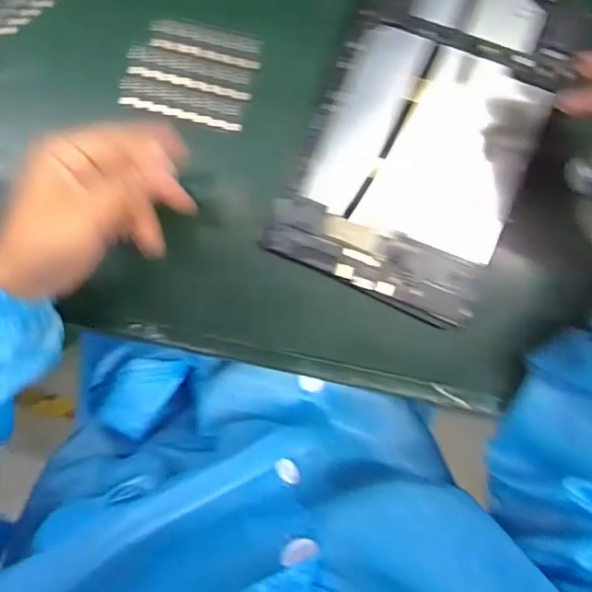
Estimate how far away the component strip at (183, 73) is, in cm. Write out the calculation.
Endpoints: (127, 60), (254, 79)
True span ≈ 9.9 cm
Apparent span = √((254 - 127)² + (79 - 60)²) = 128 px
Focal length ≈ 550 px
Distance = focal length · true span / apparent span = 550 · 9.9 / 128 = 42.5 cm
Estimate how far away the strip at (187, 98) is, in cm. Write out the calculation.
Endpoints: (120, 91), (242, 123)
True span ≈ 9.7 cm
Apparent span = √((242 - 120)² + (123 - 91)²) = 126 px
Distance = focal length · true span / apparent span = 550 · 9.7 / 126 = 42.3 cm
